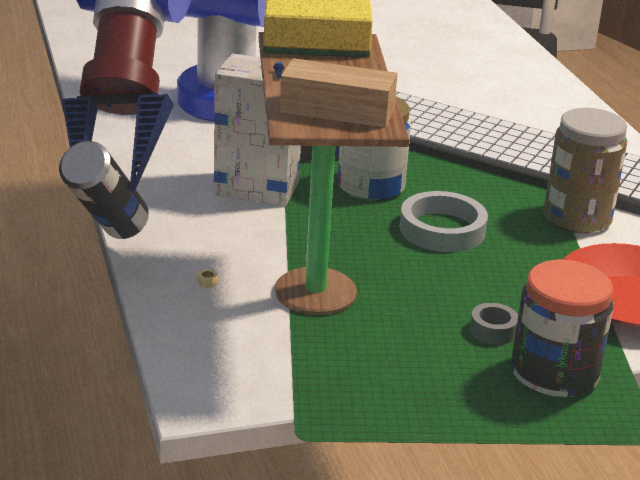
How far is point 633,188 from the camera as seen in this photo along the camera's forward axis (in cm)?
156.0

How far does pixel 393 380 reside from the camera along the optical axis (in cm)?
122.9

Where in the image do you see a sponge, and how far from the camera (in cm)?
(318, 27), 126.7 cm

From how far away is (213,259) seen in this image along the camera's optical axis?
1403 millimetres

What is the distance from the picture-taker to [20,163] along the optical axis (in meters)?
3.33

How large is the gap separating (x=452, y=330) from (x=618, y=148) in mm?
307

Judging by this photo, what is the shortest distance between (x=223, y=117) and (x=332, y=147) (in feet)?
0.82

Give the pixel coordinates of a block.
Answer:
(338, 92)

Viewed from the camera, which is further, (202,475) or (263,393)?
(202,475)

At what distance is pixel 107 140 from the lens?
1.64 metres

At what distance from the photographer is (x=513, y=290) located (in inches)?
54.26

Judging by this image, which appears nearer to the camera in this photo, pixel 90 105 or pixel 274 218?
pixel 90 105

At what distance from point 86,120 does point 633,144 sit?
74.2cm

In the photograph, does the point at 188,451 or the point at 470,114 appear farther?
the point at 470,114

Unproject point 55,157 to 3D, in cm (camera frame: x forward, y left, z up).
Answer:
(336.6, 68.8, 21.5)

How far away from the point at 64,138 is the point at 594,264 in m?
2.30

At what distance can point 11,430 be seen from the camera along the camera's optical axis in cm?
241.1

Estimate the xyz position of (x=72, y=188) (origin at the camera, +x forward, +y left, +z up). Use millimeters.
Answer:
(1274, 244, 51)

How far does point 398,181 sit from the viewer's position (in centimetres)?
152.8
